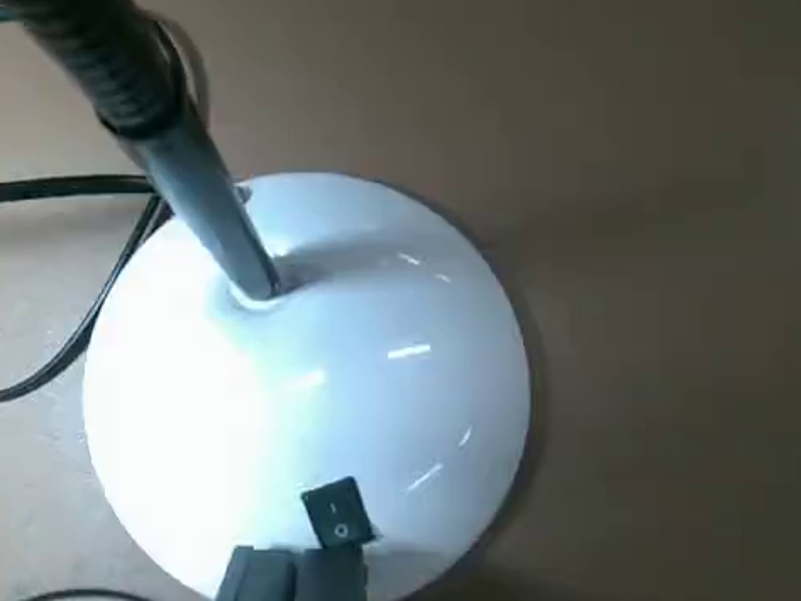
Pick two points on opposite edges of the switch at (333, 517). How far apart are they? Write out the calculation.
Physical size ~ 1.5 cm
Edge pixels: (312, 525), (363, 507)
Size in the image = sqrt((363 - 312)**2 + (525 - 507)**2) = 54 px
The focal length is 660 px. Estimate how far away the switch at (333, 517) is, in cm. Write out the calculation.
Distance = focal length * physical size / size in the image = 660 * 1.5 / 54 = 18.3 cm
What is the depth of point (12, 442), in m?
0.214
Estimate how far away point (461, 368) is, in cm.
19.3
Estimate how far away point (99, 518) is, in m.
0.211
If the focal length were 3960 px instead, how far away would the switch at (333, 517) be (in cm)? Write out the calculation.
Distance = focal length * physical size / size in the image = 3960 * 1.5 / 54 = 110.0 cm
